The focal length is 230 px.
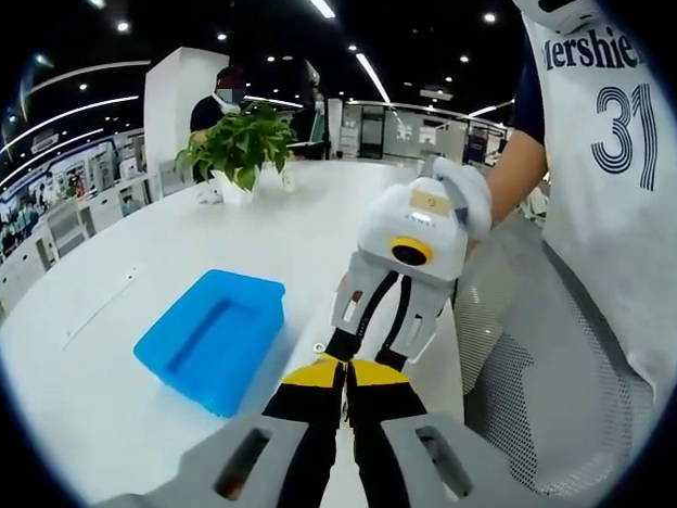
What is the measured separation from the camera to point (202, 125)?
1.141 metres

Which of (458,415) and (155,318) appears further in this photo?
(155,318)

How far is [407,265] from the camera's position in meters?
0.153

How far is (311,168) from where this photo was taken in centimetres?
136.3

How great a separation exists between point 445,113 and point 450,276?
258.41 inches

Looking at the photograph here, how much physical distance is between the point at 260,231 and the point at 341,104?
6623 mm

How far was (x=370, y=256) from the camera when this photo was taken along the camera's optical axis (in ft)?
0.547

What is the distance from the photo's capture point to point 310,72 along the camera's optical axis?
4.444 ft

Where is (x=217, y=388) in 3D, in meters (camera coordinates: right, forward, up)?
(-0.097, 0.140, -0.106)

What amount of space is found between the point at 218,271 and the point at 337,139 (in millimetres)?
6727

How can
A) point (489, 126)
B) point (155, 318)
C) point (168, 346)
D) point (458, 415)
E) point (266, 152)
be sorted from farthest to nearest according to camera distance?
point (489, 126) → point (266, 152) → point (155, 318) → point (168, 346) → point (458, 415)

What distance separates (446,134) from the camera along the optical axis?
5.014m

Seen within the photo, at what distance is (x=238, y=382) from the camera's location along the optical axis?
174mm

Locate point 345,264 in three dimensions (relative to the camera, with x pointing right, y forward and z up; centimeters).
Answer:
(1.2, 40.5, -1.8)

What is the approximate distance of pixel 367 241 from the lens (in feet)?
0.489

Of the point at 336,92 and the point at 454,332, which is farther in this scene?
the point at 336,92

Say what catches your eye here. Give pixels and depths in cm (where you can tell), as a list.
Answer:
- leafy green potted plant (239, 142): 52.6 cm
- dark ceiling (425, 40)

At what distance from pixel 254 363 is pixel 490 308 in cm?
31.3
